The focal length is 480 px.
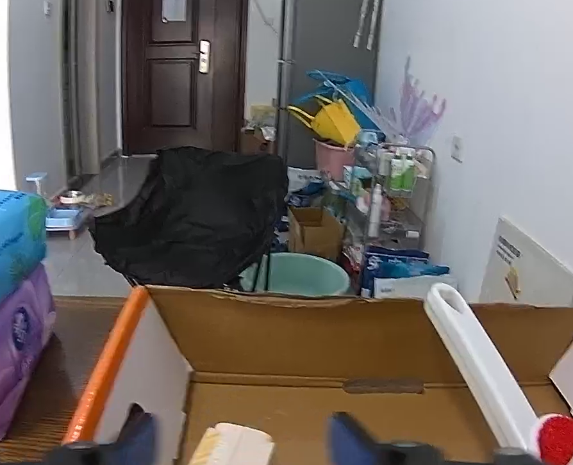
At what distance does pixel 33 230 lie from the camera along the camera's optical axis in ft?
0.978

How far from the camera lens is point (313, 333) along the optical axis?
0.297m

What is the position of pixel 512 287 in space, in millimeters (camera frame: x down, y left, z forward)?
(135, -642, 1248)

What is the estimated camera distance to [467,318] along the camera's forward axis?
0.268 m

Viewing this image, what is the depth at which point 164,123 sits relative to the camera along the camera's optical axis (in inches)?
175.81

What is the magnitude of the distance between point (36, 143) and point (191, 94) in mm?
2034

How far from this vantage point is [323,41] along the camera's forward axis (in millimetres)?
2686

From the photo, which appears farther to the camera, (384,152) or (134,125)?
(134,125)

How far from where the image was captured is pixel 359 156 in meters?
2.060

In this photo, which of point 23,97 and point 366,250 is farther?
point 23,97

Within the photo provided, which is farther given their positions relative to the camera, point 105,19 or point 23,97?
point 105,19

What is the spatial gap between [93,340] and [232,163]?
1247 mm

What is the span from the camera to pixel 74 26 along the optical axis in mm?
3200

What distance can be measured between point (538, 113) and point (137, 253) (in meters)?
1.223

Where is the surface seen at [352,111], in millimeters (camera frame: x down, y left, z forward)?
(-631, -343, 2428)

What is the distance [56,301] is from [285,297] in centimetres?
22.6

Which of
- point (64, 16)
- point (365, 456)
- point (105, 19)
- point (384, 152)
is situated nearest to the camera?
point (365, 456)

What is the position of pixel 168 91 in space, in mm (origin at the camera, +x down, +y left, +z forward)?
(-1376, 1089, 4363)

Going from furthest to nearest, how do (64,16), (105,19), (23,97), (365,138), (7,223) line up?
(105,19) > (64,16) > (23,97) > (365,138) > (7,223)

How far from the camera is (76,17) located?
10.615ft

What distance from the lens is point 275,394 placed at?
29.8 cm

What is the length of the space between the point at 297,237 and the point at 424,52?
104.1 centimetres

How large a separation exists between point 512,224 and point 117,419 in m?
1.318
